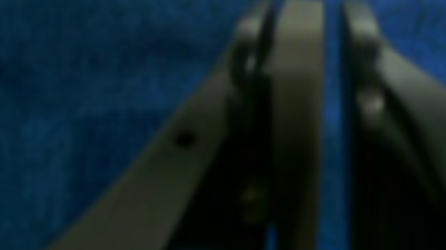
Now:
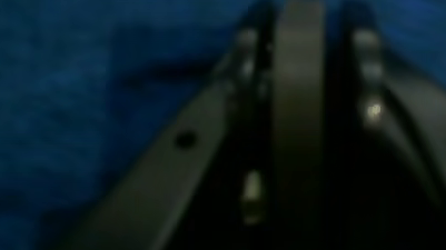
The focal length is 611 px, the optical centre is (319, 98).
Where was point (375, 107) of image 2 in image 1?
on the gripper
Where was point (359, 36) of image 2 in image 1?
on the gripper
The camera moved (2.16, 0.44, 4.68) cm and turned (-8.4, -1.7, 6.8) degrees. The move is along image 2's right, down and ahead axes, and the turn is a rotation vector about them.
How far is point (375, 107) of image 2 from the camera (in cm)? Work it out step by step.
Same point in image 1: it moves with the camera, so can't triangulate
Estimated depth ≈ 9.0 cm
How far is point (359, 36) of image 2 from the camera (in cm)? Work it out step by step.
Same point in image 1: it moves with the camera, so can't triangulate
Estimated depth ≈ 9.9 cm
